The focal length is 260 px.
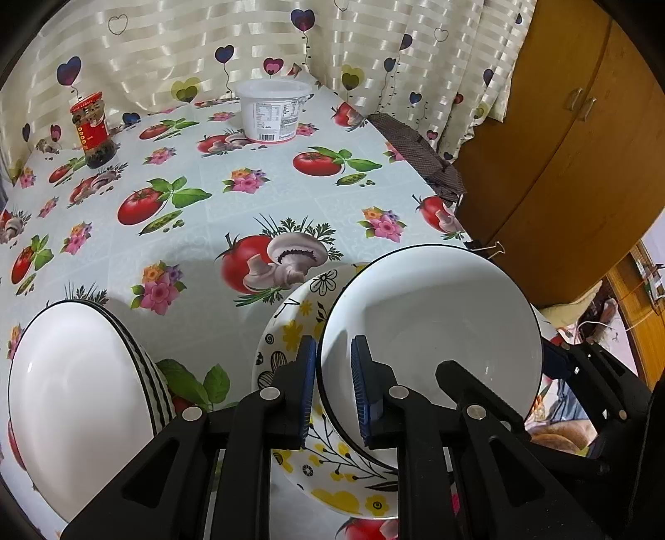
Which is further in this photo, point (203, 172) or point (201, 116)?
point (201, 116)

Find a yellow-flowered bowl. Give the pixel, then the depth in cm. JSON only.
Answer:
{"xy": [333, 494], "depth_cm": 10.4}

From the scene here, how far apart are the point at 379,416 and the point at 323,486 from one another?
83mm

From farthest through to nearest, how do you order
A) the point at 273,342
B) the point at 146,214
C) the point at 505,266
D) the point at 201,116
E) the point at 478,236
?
1. the point at 478,236
2. the point at 505,266
3. the point at 201,116
4. the point at 146,214
5. the point at 273,342

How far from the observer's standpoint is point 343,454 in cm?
14.4

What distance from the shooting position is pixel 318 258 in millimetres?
246

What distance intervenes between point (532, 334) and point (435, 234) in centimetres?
21.1

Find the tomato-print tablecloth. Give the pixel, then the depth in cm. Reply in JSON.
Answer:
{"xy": [249, 208], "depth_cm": 26.8}

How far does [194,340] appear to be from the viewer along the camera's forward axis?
18.1 centimetres

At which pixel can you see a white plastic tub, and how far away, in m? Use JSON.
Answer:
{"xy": [272, 112], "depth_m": 0.305}

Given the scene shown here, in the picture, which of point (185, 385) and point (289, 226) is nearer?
point (185, 385)

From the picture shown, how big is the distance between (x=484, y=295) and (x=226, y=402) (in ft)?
0.62

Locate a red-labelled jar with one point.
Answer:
(94,129)

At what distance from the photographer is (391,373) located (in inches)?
3.50

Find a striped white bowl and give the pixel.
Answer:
(75, 395)

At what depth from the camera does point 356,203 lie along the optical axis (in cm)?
30.1

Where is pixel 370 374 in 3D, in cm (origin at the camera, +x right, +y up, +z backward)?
(1.5, -3.5, -8.9)

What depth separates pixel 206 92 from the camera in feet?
1.39

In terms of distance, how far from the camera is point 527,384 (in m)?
0.10

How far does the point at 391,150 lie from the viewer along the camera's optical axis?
1.198ft

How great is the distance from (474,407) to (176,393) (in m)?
0.19

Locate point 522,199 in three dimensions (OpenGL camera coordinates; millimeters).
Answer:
(687, 283, -694)
